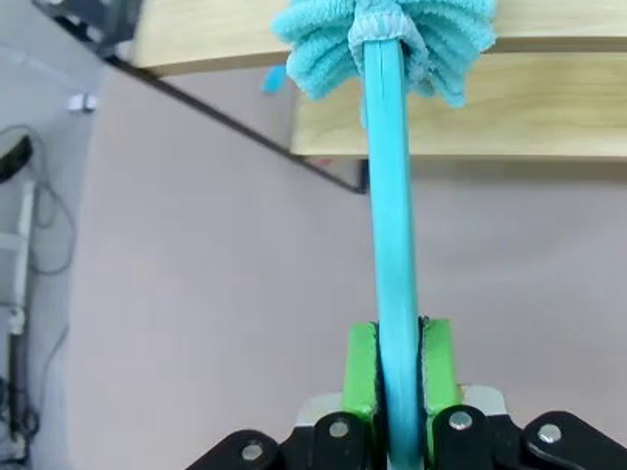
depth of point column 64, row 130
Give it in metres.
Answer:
2.010
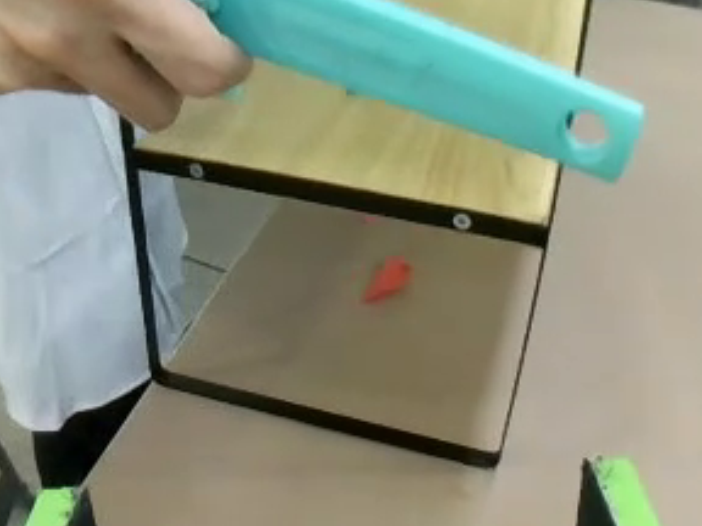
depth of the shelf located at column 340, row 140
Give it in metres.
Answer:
0.420
